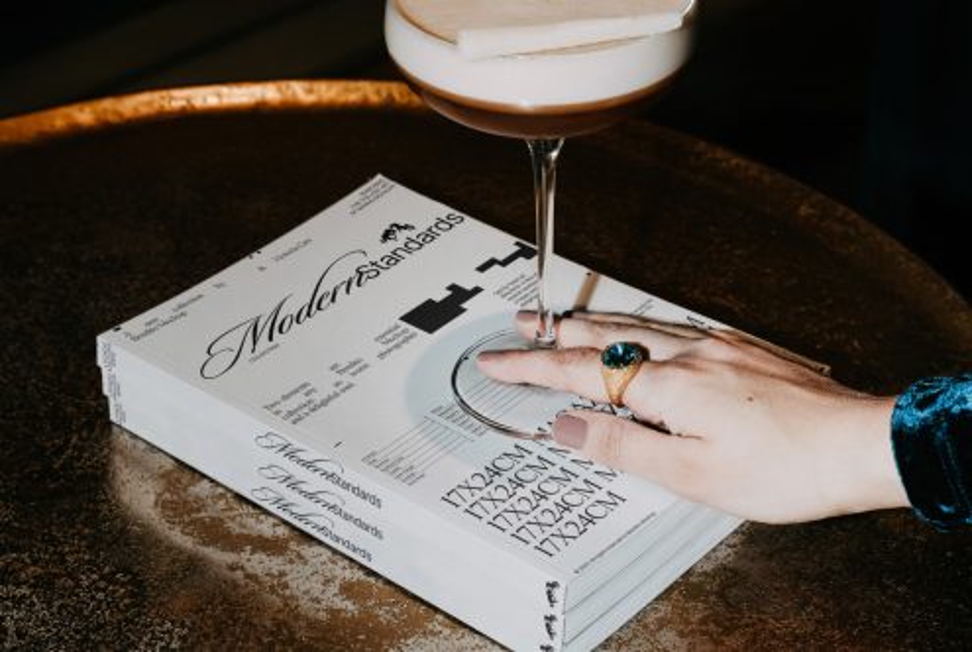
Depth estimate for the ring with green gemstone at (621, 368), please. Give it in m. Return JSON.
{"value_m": 0.914}
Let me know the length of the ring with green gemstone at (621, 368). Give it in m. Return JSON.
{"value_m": 0.026}
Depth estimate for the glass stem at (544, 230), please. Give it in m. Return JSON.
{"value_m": 0.947}
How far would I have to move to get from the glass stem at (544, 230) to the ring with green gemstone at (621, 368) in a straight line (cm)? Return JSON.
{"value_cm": 7.2}
